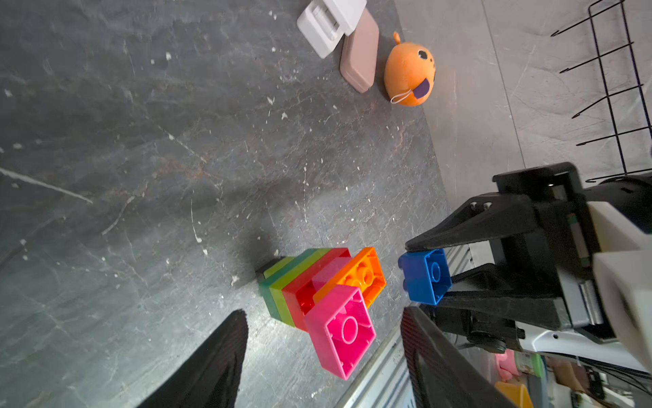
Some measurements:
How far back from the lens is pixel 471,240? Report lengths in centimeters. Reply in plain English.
From the viewpoint of this photo, pixel 471,240 is 14.8 cm away.
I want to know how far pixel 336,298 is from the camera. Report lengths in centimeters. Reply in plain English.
The range from the camera to pixel 336,298 is 13.1 cm.
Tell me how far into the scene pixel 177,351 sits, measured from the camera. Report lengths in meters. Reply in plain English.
In this image, the depth of pixel 177,351 is roughly 0.189 m.
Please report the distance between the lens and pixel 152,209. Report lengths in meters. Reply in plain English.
Pixel 152,209 has a depth from the camera of 0.194 m.
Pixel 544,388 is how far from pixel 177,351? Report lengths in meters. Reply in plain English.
Between pixel 177,351 and pixel 544,388, the distance is 1.013 m.
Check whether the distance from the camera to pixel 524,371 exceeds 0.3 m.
yep
